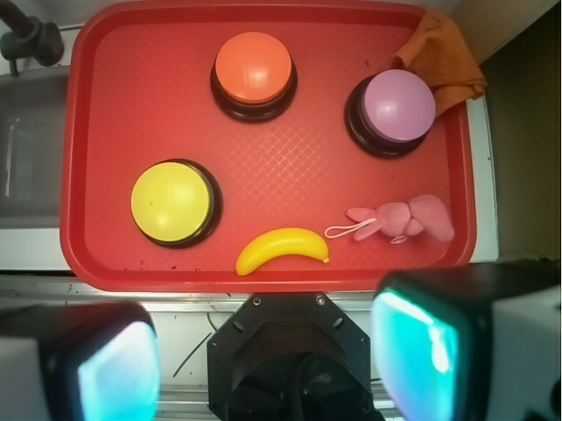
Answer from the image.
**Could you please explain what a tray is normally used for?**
A tray is normally used for holding or carrying several items together.

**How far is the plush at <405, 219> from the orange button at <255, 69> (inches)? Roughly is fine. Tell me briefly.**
Around 8 inches.

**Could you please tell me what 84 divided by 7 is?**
It is 12.

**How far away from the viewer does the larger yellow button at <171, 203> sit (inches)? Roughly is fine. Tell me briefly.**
About 10 inches.

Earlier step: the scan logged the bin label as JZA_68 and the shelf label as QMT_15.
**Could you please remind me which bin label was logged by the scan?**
The bin label logged by the scan was JZA_68.

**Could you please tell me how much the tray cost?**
Sorry, the photo can't show that.

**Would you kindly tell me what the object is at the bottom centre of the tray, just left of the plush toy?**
It is a yellow toy banana.

